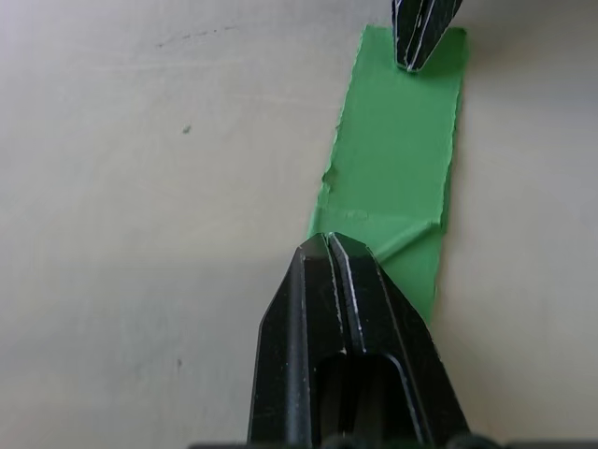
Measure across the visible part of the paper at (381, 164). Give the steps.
Physical span: about 3.7 cm
Edges: (331, 156), (450, 175)
Span in pixels = sqrt((450 - 331)^2 + (175 - 156)^2) = 121 px
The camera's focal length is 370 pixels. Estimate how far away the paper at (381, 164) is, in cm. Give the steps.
Distance from the camera = focal length * physical span / span in pixels = 370 * 3.7 / 121 = 11.3 cm
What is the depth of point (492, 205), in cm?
10.6
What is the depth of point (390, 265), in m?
0.102
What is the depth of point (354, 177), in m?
0.113
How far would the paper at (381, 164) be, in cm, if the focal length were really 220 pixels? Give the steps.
Distance from the camera = focal length * physical span / span in pixels = 220 * 3.7 / 121 = 6.7 cm
